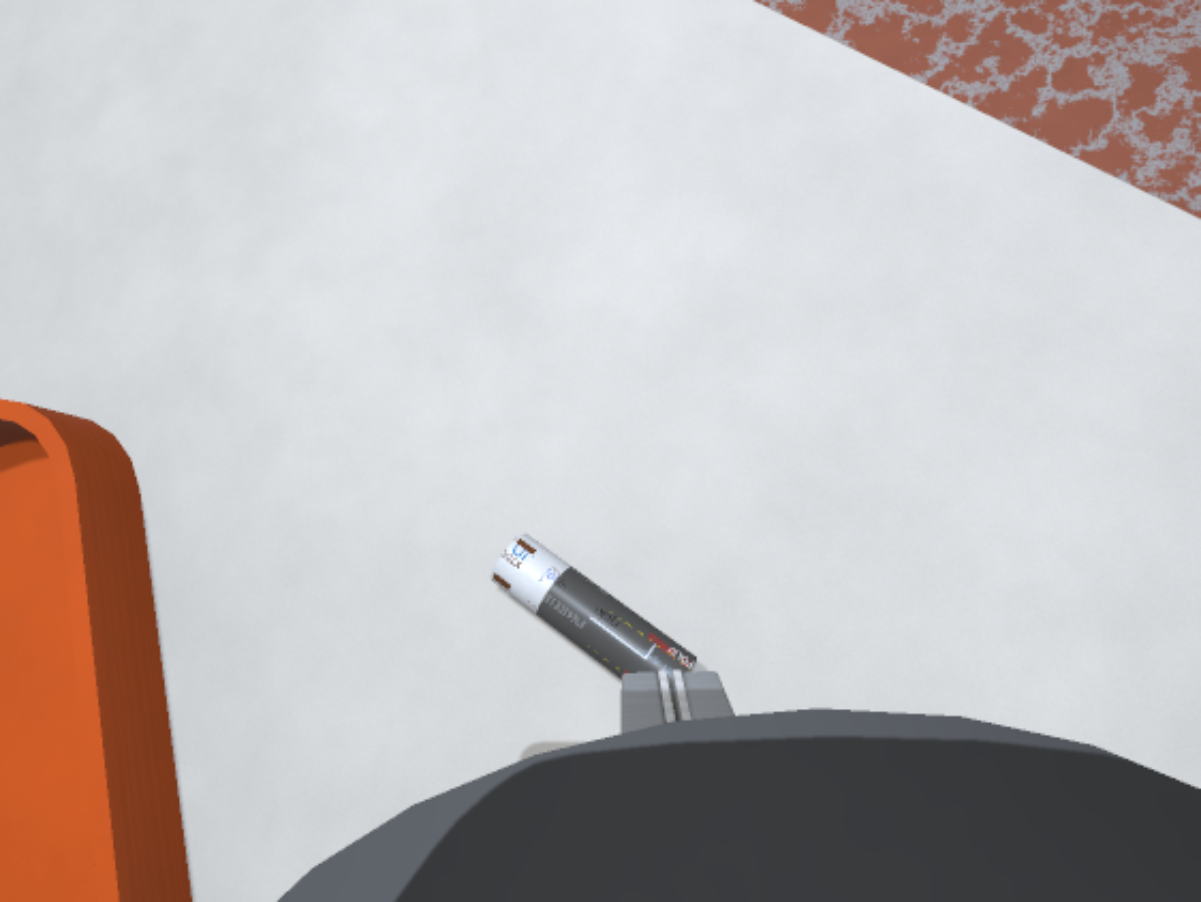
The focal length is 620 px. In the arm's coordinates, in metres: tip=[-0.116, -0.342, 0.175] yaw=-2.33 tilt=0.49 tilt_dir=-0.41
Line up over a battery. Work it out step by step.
Battery: pixel (586, 612)
Where the gripper would land: (692, 632)
Error right in the picture ~ -0.030 m
Error up in the picture ~ 0.007 m
Picture right, in the arm's axes = (cos(yaw), sin(yaw)) = (cos(-2.33), sin(-2.33)) = (-0.688, -0.725)
Picture up, in the arm's axes = (-sin(yaw), cos(yaw)) = (0.725, -0.688)
Move = error right * picture right + error up * picture up = -0.030 * (-0.688, -0.725) + 0.007 * (0.725, -0.688) = (0.026, 0.017) m
Goal = tip + move = (-0.116, -0.342) + (0.026, 0.017) = (-0.090, -0.325) m
Length of the move = sqrt(0.026**2 + 0.017**2) = 0.031 m
Lined up already (within 0.02 m)? 0.031 >= 0.02, so no
